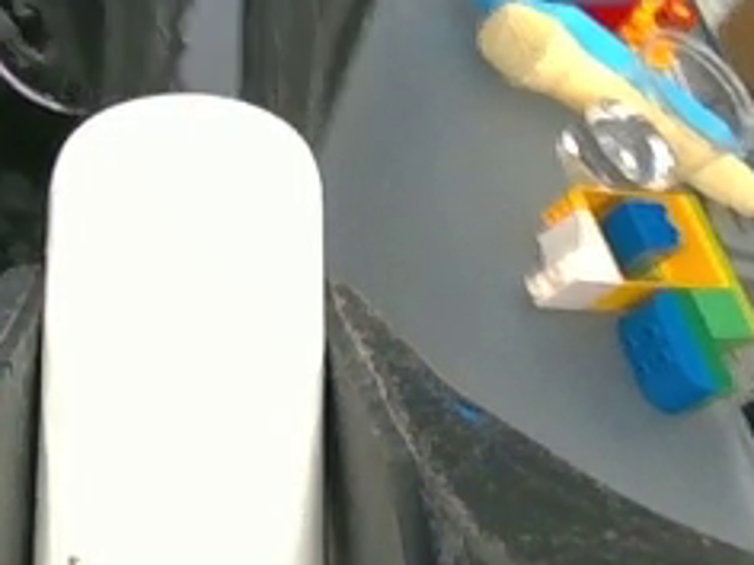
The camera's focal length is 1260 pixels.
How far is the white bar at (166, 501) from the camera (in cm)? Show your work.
Actual size ≈ 2.6 cm
Edge pixels: (39, 501), (321, 501)
Size in the image = 321 - 39 = 282 px
Depth = focal length × actual size / size in the image = 1260 × 2.6 / 282 = 11.6 cm
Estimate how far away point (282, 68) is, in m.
0.150
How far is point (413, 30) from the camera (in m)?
0.793
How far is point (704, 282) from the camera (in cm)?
72.9
